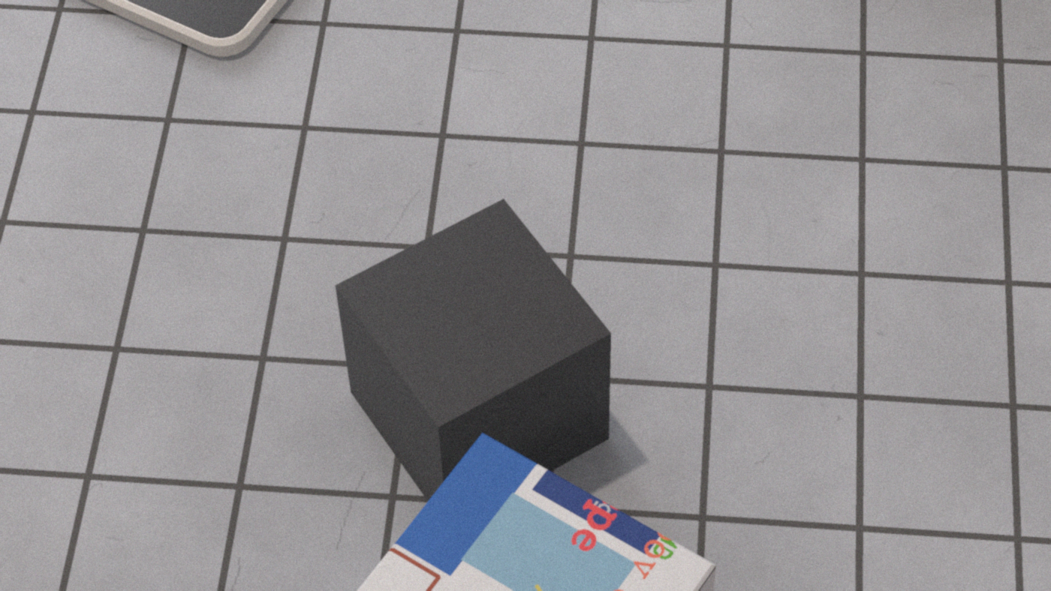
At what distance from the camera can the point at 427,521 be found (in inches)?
22.45

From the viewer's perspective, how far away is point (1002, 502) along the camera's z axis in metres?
0.649

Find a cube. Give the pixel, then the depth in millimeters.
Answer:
[476,349], 617 millimeters

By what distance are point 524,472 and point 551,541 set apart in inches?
0.80

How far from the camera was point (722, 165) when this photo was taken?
718 millimetres

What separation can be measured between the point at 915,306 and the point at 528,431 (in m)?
0.130

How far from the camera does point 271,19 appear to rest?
0.753m

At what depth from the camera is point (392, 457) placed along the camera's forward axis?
66.1 cm

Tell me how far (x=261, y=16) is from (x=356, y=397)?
14.5cm

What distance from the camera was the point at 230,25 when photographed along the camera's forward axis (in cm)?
74.3

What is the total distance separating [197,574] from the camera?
0.641 m

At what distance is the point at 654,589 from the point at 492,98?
0.224 m

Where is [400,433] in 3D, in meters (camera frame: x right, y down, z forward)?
(-0.034, 0.038, 0.643)

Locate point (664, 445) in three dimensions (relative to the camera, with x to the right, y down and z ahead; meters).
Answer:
(0.039, 0.042, 0.662)

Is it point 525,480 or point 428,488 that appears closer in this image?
point 525,480

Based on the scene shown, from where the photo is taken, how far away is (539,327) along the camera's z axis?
621 millimetres

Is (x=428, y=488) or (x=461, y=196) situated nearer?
(x=428, y=488)

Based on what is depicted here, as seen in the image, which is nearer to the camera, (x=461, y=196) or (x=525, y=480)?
(x=525, y=480)
